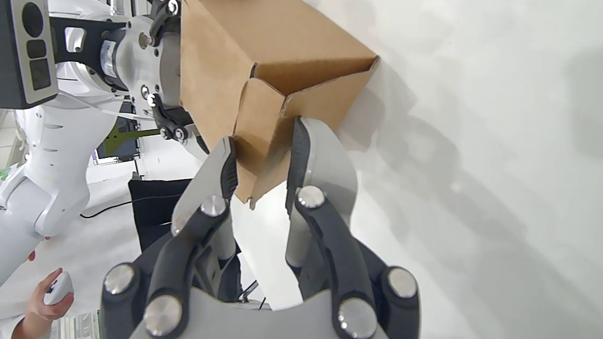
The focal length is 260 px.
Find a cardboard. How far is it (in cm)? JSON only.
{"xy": [263, 61], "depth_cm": 10.3}
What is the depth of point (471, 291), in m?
0.113
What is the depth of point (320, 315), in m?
0.057
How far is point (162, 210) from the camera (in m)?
0.754
